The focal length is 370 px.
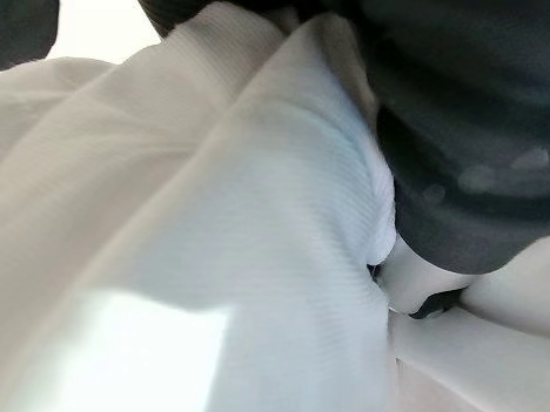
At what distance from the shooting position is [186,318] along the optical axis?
0.182ft

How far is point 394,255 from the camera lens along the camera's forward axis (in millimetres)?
72

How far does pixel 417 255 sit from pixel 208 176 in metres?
0.042

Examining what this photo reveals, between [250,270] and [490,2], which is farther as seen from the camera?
[250,270]

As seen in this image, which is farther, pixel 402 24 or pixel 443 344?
pixel 443 344

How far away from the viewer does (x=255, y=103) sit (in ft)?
0.207

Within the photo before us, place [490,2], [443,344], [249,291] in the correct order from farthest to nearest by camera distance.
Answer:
[443,344], [249,291], [490,2]

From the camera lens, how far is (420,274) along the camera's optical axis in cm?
7.1

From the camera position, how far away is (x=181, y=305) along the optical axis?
0.055 m

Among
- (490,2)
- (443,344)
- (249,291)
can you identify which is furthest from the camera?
(443,344)

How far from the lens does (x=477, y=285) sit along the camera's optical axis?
8.0cm

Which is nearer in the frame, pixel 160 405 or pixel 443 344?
pixel 160 405

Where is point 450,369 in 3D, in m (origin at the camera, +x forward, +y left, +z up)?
(0.077, -0.040, -0.037)

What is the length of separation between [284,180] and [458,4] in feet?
0.106

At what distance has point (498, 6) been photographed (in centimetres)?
3.6

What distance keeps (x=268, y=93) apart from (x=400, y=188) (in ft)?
0.090

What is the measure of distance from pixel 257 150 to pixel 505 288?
63 mm

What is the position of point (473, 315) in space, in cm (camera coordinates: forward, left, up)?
(8.3, -4.8, -2.7)

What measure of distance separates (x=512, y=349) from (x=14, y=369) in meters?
0.094

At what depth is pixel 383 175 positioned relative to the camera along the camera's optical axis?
0.065 metres

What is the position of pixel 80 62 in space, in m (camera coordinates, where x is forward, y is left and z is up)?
(0.094, 0.045, 0.033)

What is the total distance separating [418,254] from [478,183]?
2.0 cm

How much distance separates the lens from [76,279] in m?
0.059
